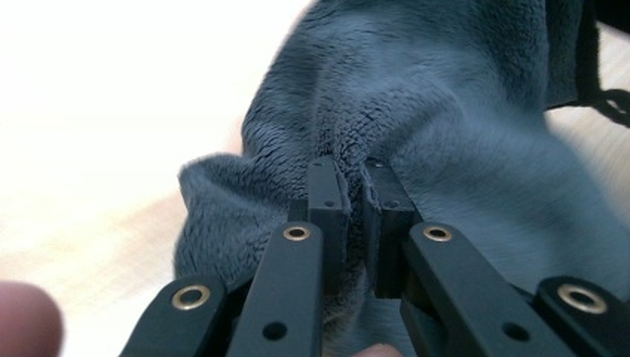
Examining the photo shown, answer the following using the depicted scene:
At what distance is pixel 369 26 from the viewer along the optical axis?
136 millimetres

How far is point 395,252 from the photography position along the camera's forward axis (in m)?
0.08

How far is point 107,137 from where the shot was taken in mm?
200

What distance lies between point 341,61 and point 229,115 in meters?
0.11

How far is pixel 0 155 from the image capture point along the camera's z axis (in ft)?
0.61

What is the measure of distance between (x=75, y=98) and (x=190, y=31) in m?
0.11

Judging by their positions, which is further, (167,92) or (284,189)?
(167,92)

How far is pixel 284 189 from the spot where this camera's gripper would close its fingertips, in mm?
23

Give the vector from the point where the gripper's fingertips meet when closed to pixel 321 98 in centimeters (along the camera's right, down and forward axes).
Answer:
(-0.7, -3.4, 1.8)

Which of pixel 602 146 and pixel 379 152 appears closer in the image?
pixel 379 152

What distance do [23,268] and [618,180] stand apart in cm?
35.5

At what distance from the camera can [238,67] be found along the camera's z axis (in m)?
0.25

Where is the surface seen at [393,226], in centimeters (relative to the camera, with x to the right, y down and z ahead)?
(1.9, 1.2, 8.1)

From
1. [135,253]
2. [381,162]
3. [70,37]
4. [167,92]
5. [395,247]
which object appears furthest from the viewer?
[70,37]

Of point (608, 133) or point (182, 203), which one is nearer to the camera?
point (182, 203)

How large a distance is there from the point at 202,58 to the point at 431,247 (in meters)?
0.24

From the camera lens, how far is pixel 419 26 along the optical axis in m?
0.14

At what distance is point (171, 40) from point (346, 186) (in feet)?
0.78

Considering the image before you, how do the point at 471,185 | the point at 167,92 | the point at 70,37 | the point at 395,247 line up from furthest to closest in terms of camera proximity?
the point at 70,37 → the point at 167,92 → the point at 471,185 → the point at 395,247

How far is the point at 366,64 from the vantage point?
13.1cm

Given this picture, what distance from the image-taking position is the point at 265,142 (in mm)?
130

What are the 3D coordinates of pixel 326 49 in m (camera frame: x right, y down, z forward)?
(0.005, -0.054, 0.134)

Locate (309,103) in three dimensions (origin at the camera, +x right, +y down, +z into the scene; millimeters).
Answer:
(-2, -32, 136)

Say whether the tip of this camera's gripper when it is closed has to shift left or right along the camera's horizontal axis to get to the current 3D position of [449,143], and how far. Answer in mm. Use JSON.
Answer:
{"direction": "right", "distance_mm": 42}

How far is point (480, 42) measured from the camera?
148 mm

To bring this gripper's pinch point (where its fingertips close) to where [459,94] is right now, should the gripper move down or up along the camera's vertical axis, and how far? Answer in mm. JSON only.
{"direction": "up", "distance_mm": 39}

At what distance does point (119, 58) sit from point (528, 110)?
0.28 m
